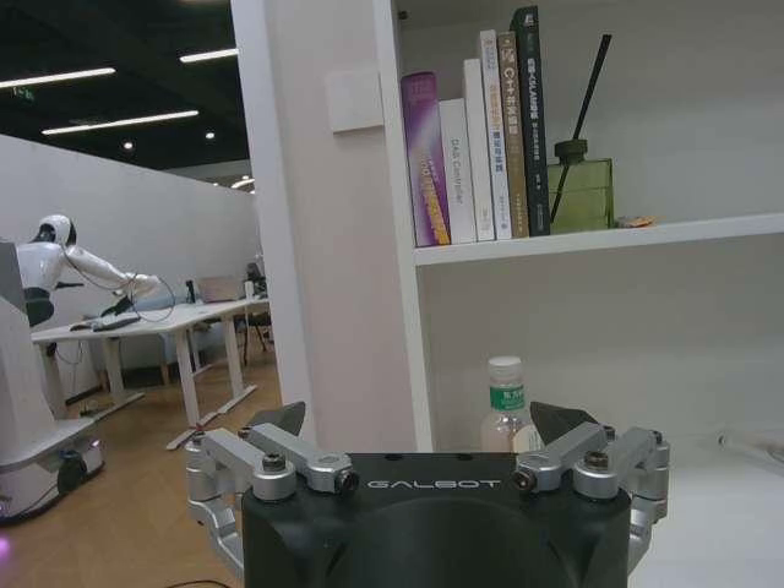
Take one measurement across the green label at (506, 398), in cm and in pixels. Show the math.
Real size ≈ 3.7 cm
Opposite edges: (491, 399), (523, 397)
Size in the image = √((523 - 491)² + (399 - 397)²) = 32 px
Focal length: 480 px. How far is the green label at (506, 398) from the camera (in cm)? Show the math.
Distance from the camera = focal length × real size / size in the image = 480 × 3.7 / 32 = 55.5 cm
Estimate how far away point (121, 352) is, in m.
4.35
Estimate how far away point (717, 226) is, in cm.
50.1
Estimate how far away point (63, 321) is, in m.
3.80
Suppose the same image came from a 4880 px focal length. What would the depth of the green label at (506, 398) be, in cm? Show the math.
Distance from the camera = focal length × real size / size in the image = 4880 × 3.7 / 32 = 564.2 cm
